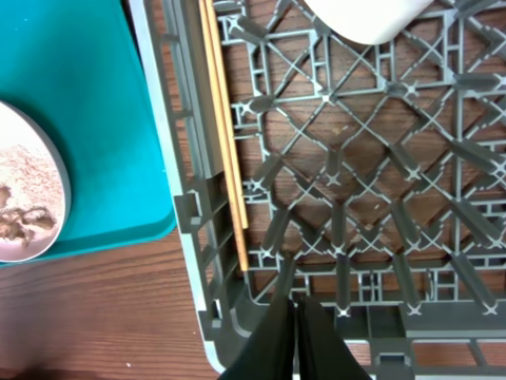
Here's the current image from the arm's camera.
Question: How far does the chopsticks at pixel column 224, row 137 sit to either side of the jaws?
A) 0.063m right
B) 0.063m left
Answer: B) 0.063m left

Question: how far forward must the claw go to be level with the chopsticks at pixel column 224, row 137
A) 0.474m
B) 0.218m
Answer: B) 0.218m

